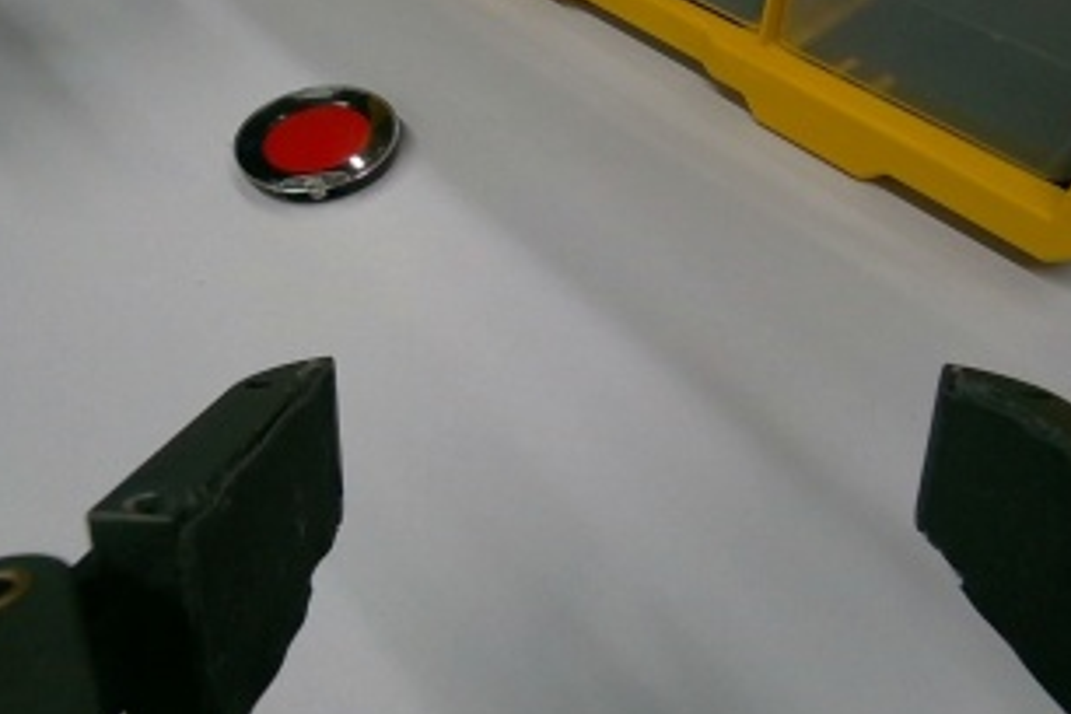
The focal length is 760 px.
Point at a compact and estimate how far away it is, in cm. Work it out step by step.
Location: (316, 141)
Edge pixels: (238, 163), (397, 123)
Size in pixels = √((397 - 238)² + (163 - 123)²) = 164 px
Physical size ≈ 6.1 cm
Depth = focal length × physical size / size in pixels = 760 × 6.1 / 164 = 28.3 cm
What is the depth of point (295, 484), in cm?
8.0
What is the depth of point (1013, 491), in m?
0.08
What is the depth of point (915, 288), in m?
0.24
